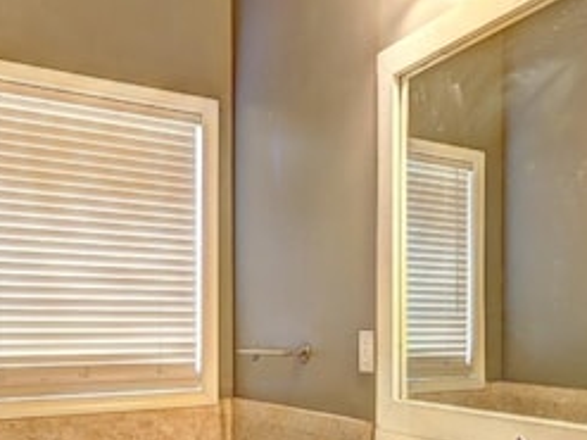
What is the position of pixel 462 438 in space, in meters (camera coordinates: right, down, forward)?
(0.42, 0.55, 1.69)

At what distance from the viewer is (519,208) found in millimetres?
1738

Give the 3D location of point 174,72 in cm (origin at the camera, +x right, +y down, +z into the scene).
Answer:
(-46, -59, 322)

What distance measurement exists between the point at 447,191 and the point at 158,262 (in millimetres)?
1523

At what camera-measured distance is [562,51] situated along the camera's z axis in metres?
1.62

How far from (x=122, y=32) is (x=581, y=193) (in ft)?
7.08

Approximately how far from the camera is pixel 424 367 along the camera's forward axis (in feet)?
6.35

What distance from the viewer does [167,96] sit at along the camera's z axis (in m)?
3.19

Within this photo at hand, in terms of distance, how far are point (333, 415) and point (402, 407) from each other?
0.41 metres

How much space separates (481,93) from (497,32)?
16 cm

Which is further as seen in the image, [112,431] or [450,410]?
[112,431]

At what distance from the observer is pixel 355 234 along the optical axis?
7.52 ft

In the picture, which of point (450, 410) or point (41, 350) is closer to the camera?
point (450, 410)

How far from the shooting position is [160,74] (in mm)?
3195

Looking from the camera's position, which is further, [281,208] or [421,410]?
[281,208]

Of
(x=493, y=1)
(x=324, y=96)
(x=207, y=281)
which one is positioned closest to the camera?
(x=493, y=1)

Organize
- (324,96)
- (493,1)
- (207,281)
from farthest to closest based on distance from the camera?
(207,281) → (324,96) → (493,1)

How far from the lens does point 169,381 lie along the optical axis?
3.05m

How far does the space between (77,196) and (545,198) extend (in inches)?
77.2

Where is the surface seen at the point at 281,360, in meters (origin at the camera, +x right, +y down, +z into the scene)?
(-0.03, 0.54, 2.70)

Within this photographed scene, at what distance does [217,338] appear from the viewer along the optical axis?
3131 millimetres

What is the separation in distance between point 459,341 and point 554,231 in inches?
16.4

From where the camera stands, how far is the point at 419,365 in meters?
1.95
